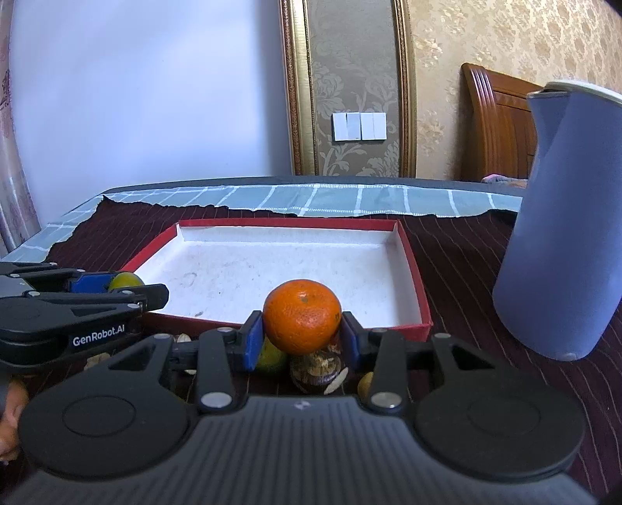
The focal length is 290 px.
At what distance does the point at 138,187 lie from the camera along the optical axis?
804 mm

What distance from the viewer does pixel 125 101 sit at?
0.829 m

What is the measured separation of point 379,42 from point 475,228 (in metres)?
0.701

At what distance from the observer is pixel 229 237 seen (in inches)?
15.81

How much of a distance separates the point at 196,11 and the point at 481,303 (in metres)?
1.121

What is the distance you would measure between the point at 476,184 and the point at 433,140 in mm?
451

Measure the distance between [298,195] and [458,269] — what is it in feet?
1.132

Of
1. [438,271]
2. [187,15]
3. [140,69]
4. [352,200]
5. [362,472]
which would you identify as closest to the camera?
[362,472]

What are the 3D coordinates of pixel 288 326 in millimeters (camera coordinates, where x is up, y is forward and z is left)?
(-36, 128, 6)

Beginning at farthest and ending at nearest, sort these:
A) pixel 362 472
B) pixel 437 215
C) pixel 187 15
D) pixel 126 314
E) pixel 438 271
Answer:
pixel 187 15, pixel 437 215, pixel 438 271, pixel 126 314, pixel 362 472

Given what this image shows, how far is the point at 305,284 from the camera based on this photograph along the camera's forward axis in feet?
0.464

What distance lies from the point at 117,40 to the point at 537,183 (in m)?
1.258

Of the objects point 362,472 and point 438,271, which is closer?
point 362,472

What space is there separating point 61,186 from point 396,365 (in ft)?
4.661

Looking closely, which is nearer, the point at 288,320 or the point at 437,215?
the point at 288,320

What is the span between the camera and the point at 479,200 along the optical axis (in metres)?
0.482

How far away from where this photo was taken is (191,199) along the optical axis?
2.020 ft

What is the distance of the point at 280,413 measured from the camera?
2.09 inches

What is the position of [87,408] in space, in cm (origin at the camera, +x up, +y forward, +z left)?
(-3.6, 4.3, 4.7)

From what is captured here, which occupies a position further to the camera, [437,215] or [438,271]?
[437,215]

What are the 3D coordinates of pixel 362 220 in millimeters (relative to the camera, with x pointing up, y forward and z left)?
(33, 365, -79)

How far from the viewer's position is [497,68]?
78.9cm

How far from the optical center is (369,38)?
0.719m
